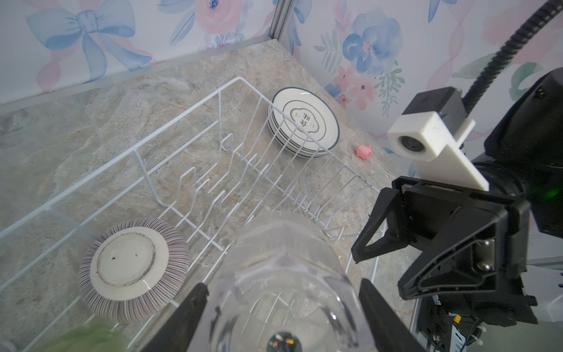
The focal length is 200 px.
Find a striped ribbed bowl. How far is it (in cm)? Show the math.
Location: (133, 267)
Edge pixels: (100, 236), (167, 303)
Size in pixels = √((167 − 100)² + (303 − 236)²) = 95 px
Physical size ≈ 10.0 cm
Distance = focal length × physical size ÷ size in pixels = 200 × 10.0 ÷ 95 = 21.1 cm
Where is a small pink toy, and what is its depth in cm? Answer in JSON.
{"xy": [364, 153], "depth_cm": 52.7}
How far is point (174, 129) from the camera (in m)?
0.37
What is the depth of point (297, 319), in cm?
7.4
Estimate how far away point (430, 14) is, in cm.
44.0
